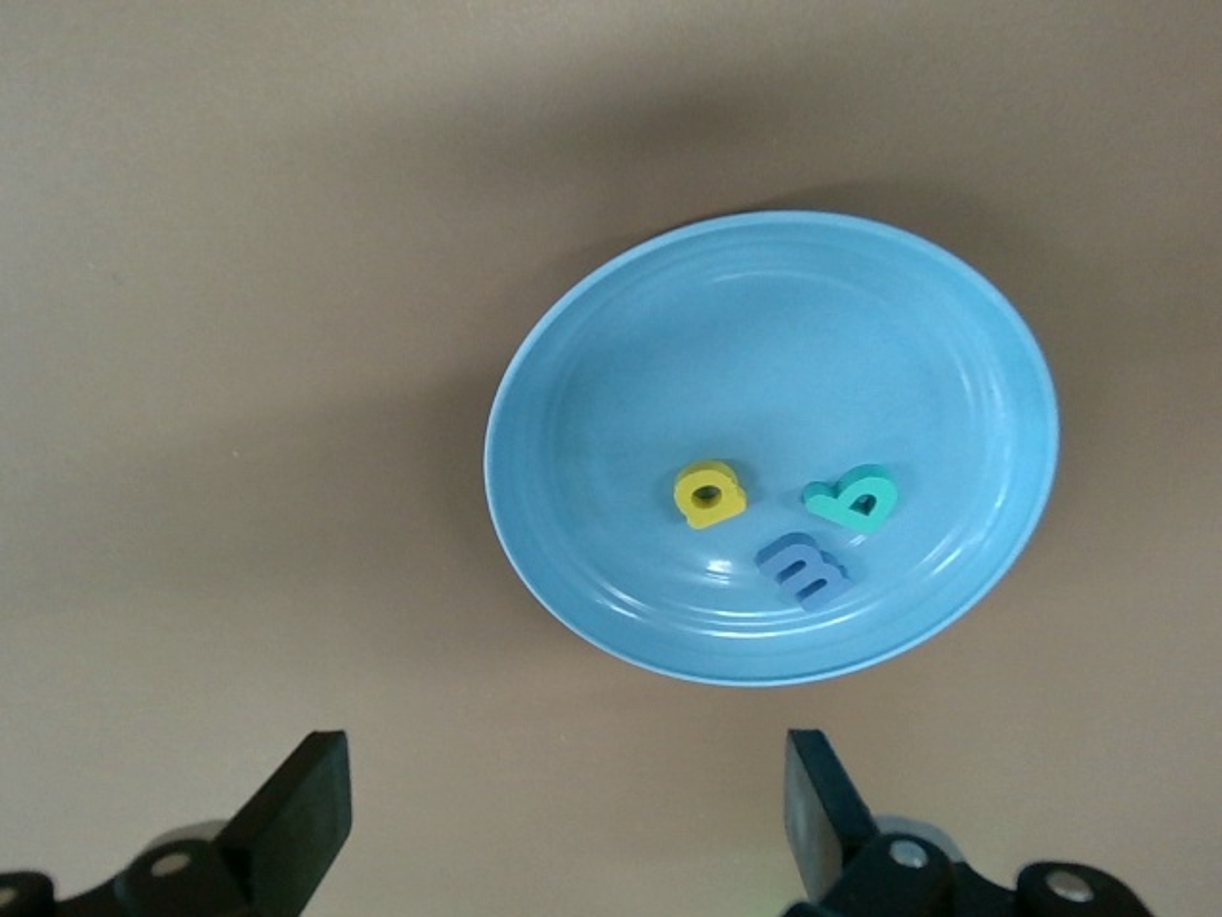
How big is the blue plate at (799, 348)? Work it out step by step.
True size ≈ 19.2 cm
Opposite edges: (487, 448), (1056, 448)
Size in the image = 1056 - 487 = 569 px
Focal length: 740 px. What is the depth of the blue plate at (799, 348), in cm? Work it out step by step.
Depth = focal length * true size / size in the image = 740 * 19.2 / 569 = 25.0 cm
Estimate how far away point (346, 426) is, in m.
0.284
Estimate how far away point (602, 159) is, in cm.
22.8
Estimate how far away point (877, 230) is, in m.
0.211
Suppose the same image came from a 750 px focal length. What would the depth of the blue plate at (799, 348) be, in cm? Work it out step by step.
Depth = focal length * true size / size in the image = 750 * 19.2 / 569 = 25.3 cm
